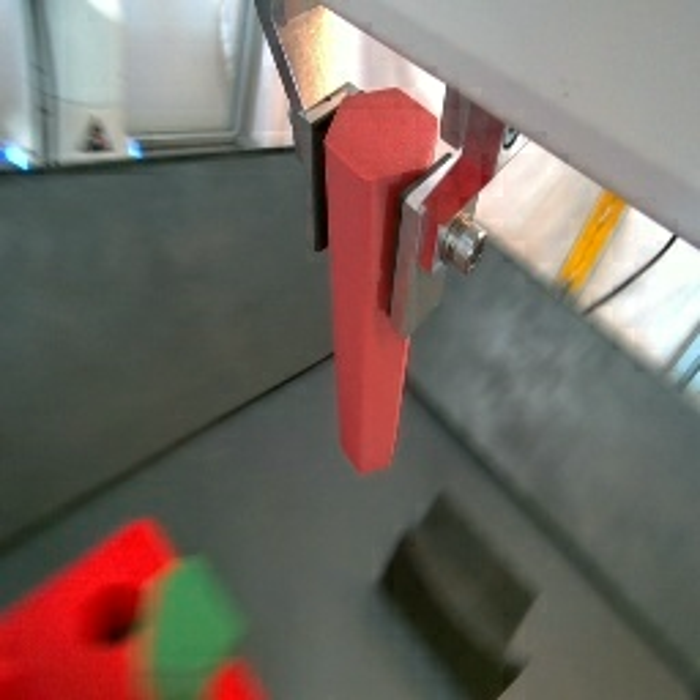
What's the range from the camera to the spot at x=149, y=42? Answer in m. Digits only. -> 0.867
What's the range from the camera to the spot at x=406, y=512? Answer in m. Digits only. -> 0.480
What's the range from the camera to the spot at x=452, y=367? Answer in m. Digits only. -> 0.602
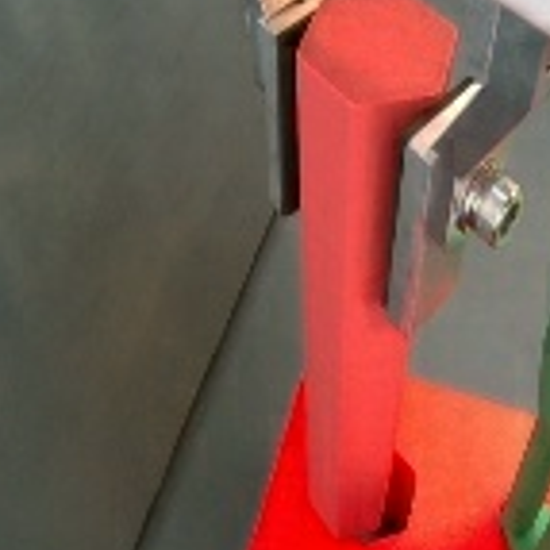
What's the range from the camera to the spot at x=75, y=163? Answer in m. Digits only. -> 0.305
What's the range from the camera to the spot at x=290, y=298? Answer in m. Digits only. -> 0.356
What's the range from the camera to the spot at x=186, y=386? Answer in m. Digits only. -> 0.321
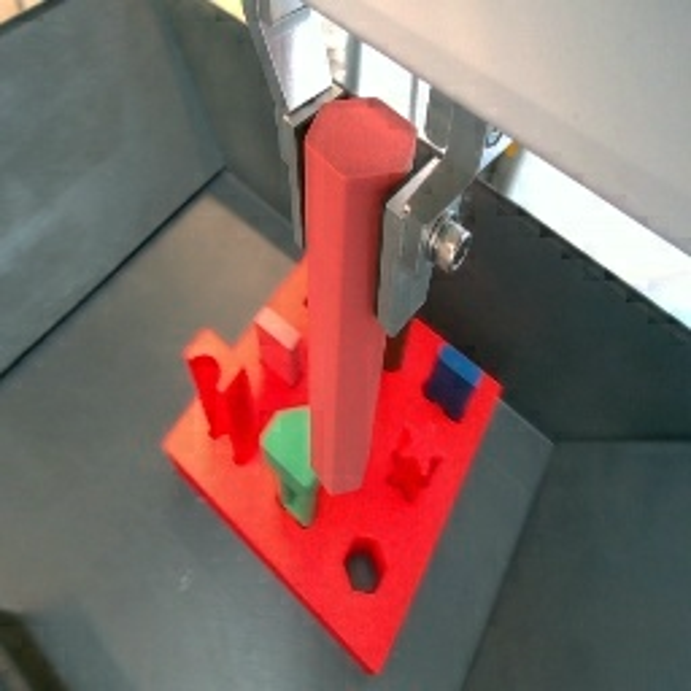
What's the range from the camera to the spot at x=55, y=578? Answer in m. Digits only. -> 0.370
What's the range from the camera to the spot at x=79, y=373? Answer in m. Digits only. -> 0.450
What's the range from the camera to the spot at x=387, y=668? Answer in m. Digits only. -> 0.357
